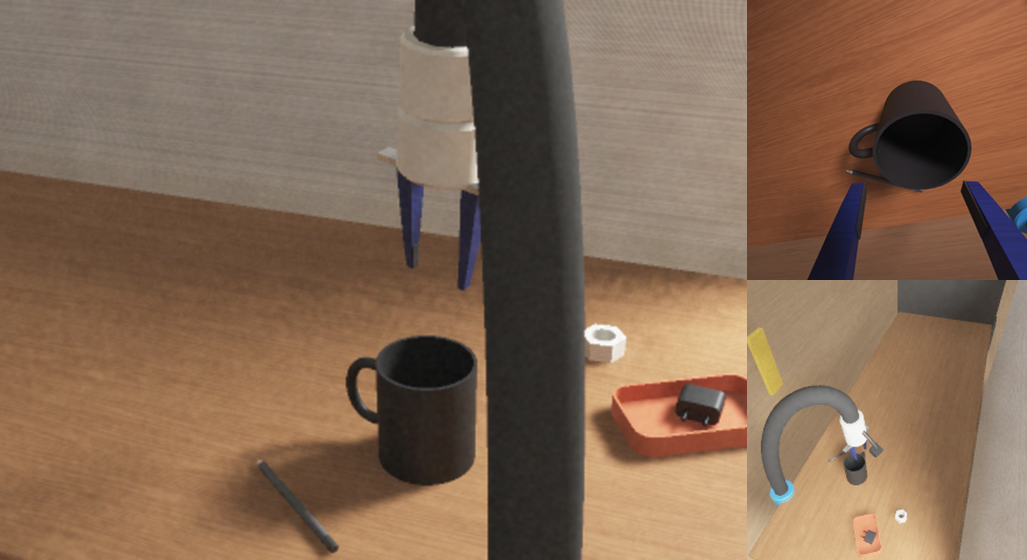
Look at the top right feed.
How much further away from here is the pen near 877,178 than the spot at 812,15?
Options: 10.7 cm | 7.1 cm
-> 10.7 cm
Which is the more distant of the spot at 880,62 and the spot at 908,145?
Options: the spot at 880,62 | the spot at 908,145
-> the spot at 908,145
The mug near 916,138 closer than the spot at 1003,198?
Options: No | Yes
-> Yes
Is the spot at 817,248 nearer to the point the photo was taken from than the spot at 876,76?
Options: Yes | No
-> No
If I'm looking through this camera, how far away is the spot at 929,266?
Options: 370.0 cm | 552.6 cm | 247.7 cm | 165.8 cm
-> 165.8 cm
